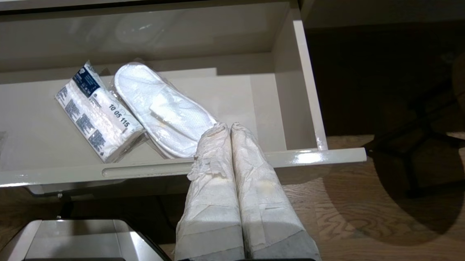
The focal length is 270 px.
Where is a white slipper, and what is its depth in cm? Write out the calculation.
Pixel: (175, 120)
Edge pixels: (144, 127), (174, 88)
Apparent size = sqrt((174 - 144)^2 + (127 - 88)^2) = 49 px
Real size: about 9.7 cm
Distance = focal length * real size / apparent size = 270 * 9.7 / 49 = 53.4 cm
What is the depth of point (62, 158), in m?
0.53
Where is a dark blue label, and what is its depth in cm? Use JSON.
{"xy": [84, 80], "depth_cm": 53.7}
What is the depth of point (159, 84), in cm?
51.5
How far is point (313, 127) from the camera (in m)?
0.38
